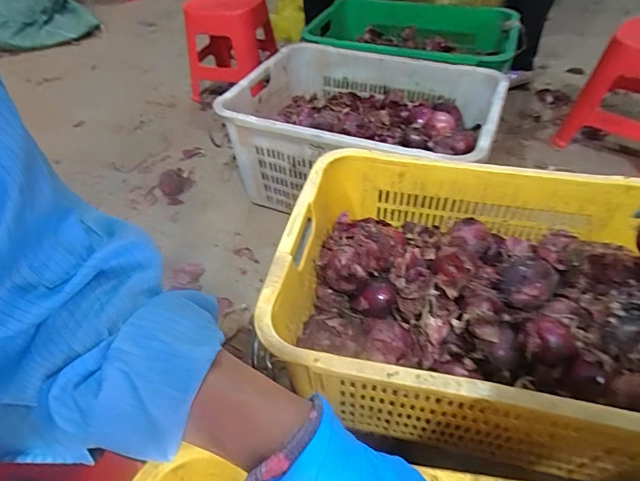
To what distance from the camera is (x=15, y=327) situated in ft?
0.72

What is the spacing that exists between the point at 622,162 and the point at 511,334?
3.191ft

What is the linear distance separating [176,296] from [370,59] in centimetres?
93.4

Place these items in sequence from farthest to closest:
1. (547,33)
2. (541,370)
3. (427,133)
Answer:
(547,33) > (427,133) > (541,370)

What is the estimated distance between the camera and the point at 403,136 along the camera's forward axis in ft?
3.13

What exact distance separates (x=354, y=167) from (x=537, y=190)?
0.32m

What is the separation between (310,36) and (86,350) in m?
1.10

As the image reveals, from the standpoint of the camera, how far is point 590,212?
701 mm

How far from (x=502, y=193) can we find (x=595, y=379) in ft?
1.06

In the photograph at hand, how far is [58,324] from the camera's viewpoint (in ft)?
0.78

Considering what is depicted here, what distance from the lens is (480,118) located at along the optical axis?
3.227 ft

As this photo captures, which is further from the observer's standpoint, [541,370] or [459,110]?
[459,110]

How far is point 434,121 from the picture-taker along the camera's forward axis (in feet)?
3.01

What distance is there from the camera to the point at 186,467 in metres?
0.40

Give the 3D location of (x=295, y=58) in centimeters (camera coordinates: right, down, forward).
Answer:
(-6.7, -49.7, 110.1)

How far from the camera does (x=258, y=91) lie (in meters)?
1.03

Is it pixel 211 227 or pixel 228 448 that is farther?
pixel 211 227

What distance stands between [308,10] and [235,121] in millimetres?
815

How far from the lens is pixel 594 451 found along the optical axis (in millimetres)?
520

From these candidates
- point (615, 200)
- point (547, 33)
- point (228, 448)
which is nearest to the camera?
point (228, 448)

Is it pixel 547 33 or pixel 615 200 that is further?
pixel 547 33

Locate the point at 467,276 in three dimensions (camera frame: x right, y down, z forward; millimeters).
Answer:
(231, 56, 629)

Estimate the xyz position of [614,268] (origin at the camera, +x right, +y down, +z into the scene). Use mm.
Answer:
(444, 42, 606)
